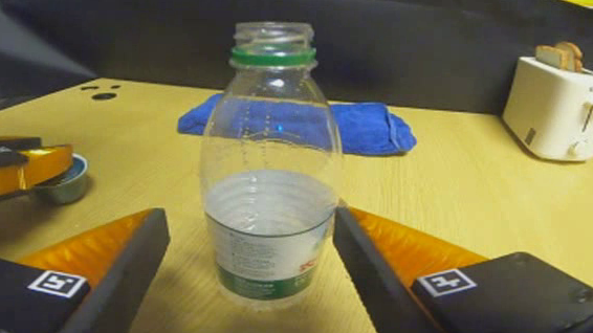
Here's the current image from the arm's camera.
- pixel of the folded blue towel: (359, 126)
